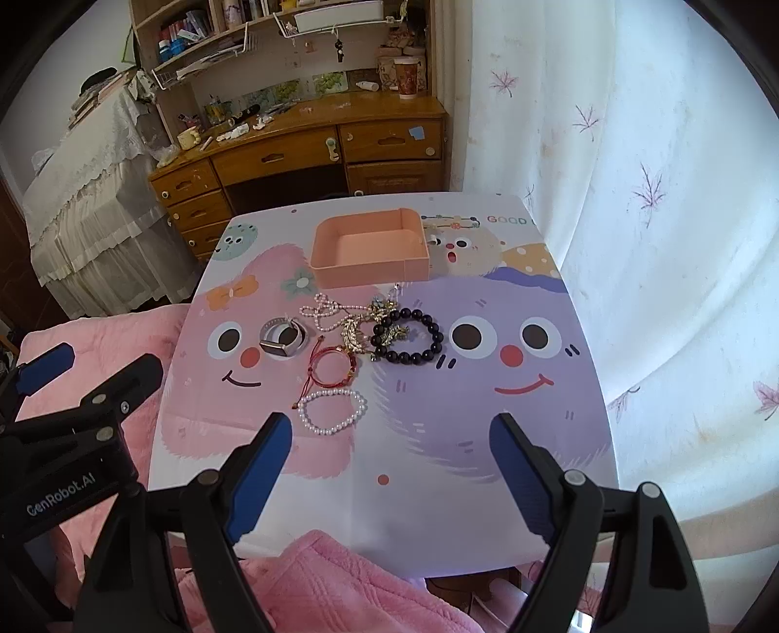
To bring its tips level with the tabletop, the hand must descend 216 millimetres.
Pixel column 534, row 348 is 0 millimetres above the tabletop.
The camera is 346 millimetres above the tabletop.
